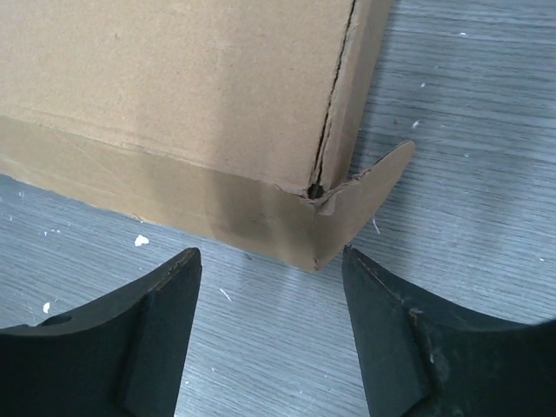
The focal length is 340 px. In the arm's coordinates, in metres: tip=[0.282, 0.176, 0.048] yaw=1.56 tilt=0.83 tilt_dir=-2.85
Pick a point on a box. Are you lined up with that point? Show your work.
Box: at (201, 117)
Where the gripper would land if it went straight down: (290, 239)
Gap right in the picture ≈ -0.011 m
Gap up in the picture ≈ 0.053 m
Picture right, in the arm's axes = (cos(yaw), sin(yaw)) = (cos(1.56), sin(1.56)) = (0.011, 1.000)
Picture up, in the arm's axes = (-sin(yaw), cos(yaw)) = (-1.000, 0.011)
Move = gap right × picture right + gap up × picture up = -0.011 × (0.011, 1.000) + 0.053 × (-1.000, 0.011) = (-0.053, -0.010) m
Target = tip + move = (0.282, 0.176) + (-0.053, -0.010) = (0.229, 0.166) m
Distance to move = √((-0.053)² + (-0.010)²) = 0.054 m
Lined up (within 0.02 m)? 0.054 ≥ 0.02, so no
